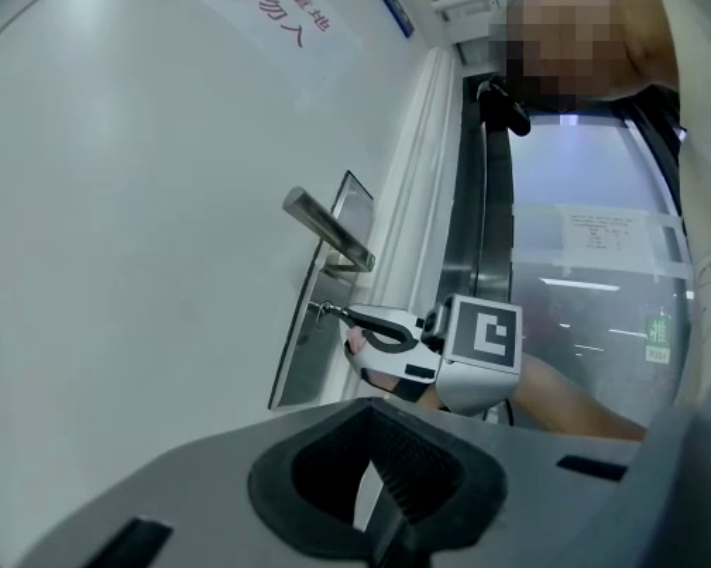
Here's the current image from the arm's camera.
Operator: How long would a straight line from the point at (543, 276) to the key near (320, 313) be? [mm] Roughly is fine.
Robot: 669
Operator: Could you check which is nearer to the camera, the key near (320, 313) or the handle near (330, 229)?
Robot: handle
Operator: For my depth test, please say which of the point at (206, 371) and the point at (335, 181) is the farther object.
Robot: point at (335, 181)
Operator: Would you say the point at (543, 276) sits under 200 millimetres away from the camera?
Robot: no
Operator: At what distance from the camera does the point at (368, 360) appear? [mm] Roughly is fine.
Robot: 187
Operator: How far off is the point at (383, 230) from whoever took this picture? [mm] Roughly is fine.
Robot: 337
